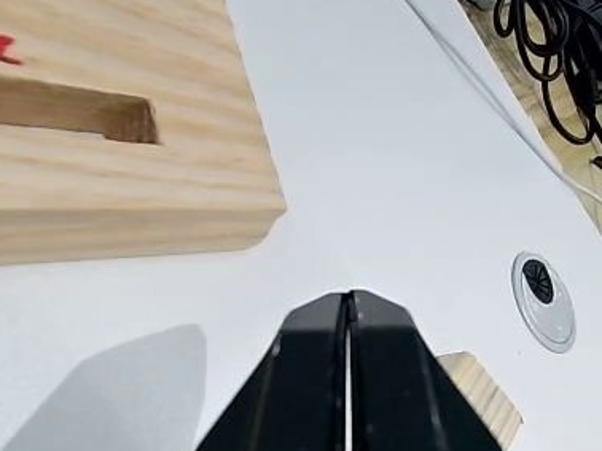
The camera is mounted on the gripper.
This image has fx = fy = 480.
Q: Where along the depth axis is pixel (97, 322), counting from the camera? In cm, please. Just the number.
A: 12.4
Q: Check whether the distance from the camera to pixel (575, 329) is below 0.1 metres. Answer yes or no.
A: No.
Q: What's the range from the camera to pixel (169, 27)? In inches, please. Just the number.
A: 5.7
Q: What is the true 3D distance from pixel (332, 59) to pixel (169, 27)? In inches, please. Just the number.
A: 3.9
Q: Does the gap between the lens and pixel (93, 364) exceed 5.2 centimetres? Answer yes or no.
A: Yes.
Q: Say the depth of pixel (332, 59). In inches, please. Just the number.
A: 9.0
